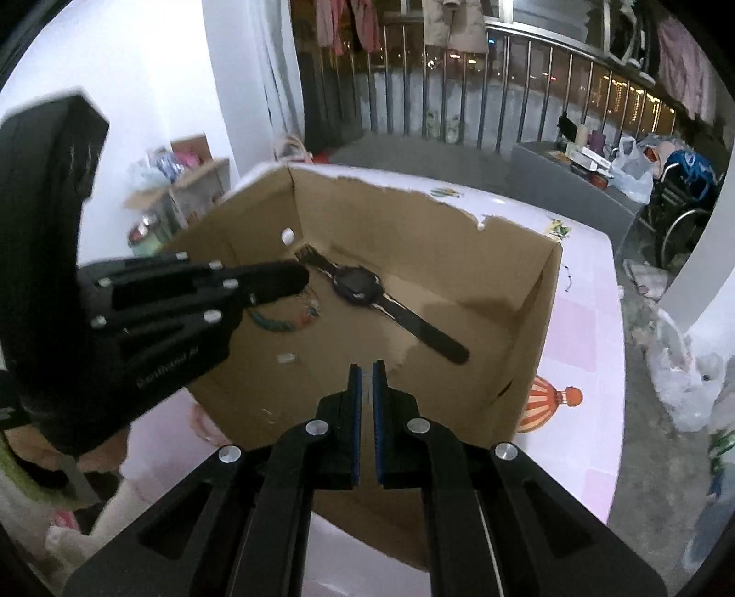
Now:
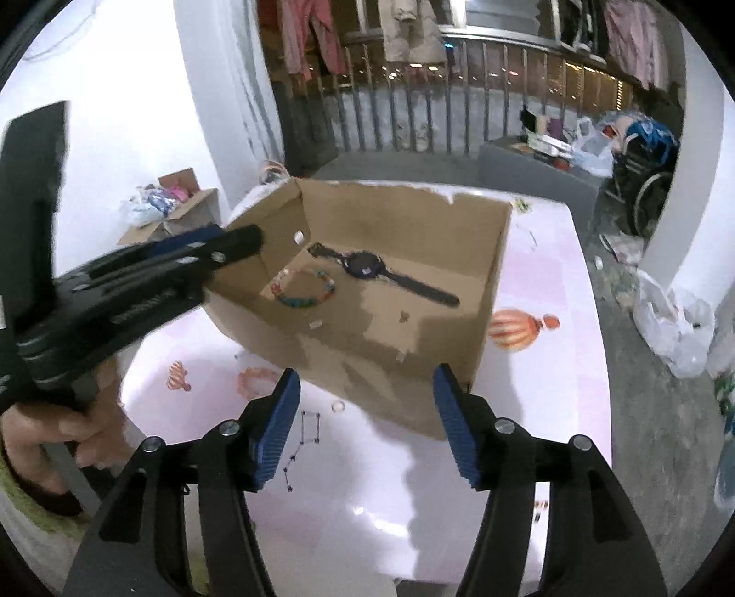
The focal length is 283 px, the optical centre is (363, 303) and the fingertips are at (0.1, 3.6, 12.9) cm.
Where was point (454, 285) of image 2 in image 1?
[465, 331]
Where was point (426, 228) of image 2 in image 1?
[441, 252]
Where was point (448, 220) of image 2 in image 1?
[472, 247]
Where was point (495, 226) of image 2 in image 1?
[535, 267]
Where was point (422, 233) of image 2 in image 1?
[436, 257]
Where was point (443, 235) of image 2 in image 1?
[464, 267]
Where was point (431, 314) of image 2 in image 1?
[431, 369]
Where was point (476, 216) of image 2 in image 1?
[511, 250]
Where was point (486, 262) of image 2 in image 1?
[514, 308]
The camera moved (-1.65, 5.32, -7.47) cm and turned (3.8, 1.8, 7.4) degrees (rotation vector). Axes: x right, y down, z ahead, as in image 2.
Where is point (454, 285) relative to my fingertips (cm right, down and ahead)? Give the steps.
In image 1: (465, 331)
Lens distortion: small
Without the rotation = (465, 331) rotated by (-3.8, -1.8, -7.4) degrees = (460, 337)
Parallax in y = 337 − 285 = 52 px
Pixels from centre = 337 − 303 = 34 px
Depth = (focal length × move down − pixels from centre × move ahead) ÷ parallax = (283 × 5.32 − 34 × (-7.47)) ÷ 52 = (1505.56 − (-253.98)) ÷ 52 = 1759.54 ÷ 52 = 33.8 cm
Right of the camera ≈ 11.2 cm
Down from the camera ≈ -2.2 cm
From the fingertips = (right, down, depth) − fingertips = (11.2, -2.2, 33.8) − (0.1, 3.6, 12.9) = (11.1, -5.8, 20.9) cm
Is that point where the fingertips would close? no
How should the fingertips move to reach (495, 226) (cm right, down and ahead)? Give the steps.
In image 1: (535, 267)
Lens distortion: too large to triangulate
Depth by eye ≈ 27.9 cm
Right of the camera ≈ 14.6 cm
Down from the camera ≈ -8.5 cm
From the fingertips = (right, down, depth) − fingertips = (14.6, -8.5, 27.9) − (0.1, 3.6, 12.9) = (14.5, -12.1, 15.0) cm
Is that point where the fingertips would close? no
